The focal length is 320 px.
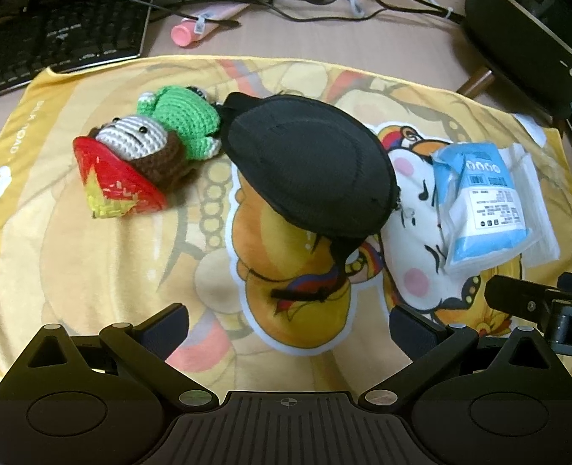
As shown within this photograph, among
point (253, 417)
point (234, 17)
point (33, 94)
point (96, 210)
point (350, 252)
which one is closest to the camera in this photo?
point (253, 417)

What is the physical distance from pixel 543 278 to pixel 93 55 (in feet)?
1.677

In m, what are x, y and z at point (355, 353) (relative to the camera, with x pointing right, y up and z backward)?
(0.044, -0.078, -0.190)

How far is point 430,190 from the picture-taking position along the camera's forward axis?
247mm

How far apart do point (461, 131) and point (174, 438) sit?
343 mm

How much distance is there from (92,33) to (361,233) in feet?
1.135

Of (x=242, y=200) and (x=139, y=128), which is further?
(x=242, y=200)

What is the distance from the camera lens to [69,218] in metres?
0.202

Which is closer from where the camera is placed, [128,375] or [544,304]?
[128,375]

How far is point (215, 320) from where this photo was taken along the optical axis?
0.624ft

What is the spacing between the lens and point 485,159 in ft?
0.704

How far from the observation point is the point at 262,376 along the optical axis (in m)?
0.179

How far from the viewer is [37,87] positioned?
0.800 feet

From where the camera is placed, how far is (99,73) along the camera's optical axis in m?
0.262

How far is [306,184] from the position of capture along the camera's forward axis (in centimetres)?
20.7

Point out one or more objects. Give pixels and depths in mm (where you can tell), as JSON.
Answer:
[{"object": "yellow cartoon cloth", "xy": [76, 246], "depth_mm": 196}, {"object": "black zippered case", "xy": [307, 161], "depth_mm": 215}, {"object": "blue-and-white wipe packet", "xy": [481, 205], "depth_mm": 198}, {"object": "pink tube", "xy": [201, 25], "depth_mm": 271}, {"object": "keyboard", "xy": [34, 48]}, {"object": "red pouch", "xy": [119, 184], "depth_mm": 159}]

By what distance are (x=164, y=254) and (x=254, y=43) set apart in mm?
248

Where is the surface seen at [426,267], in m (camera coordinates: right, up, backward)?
(0.104, -0.026, -0.218)
